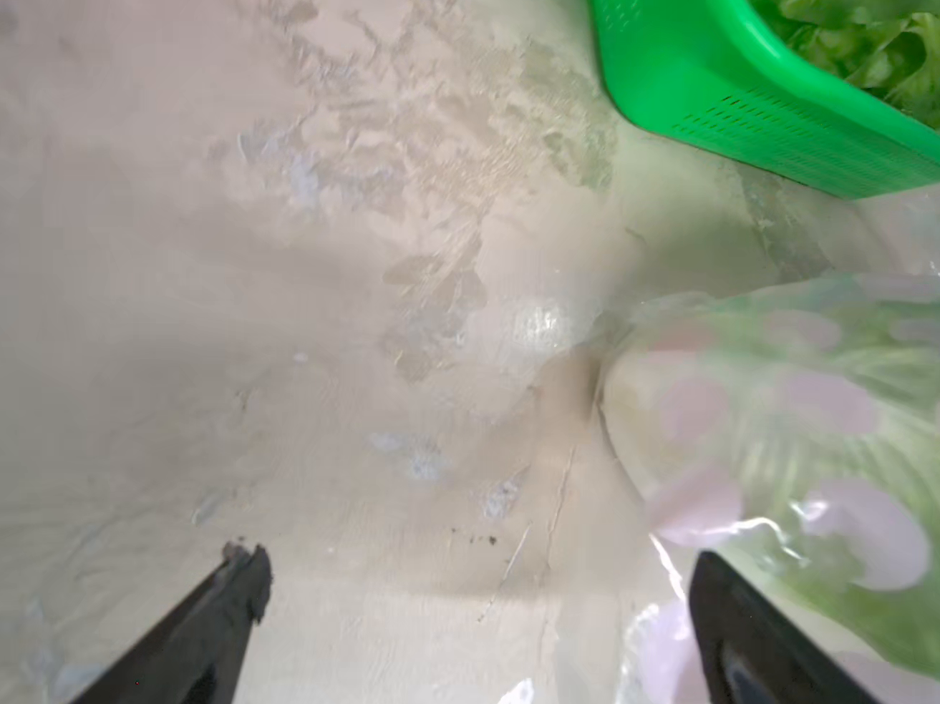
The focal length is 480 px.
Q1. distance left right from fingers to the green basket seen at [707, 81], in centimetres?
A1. Something like 11.9 centimetres to the right.

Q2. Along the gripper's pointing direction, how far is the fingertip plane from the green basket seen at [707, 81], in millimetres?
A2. Approx. 208 millimetres.

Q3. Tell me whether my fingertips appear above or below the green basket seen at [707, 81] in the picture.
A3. In the picture, the fingertips are below the green basket seen at [707, 81].

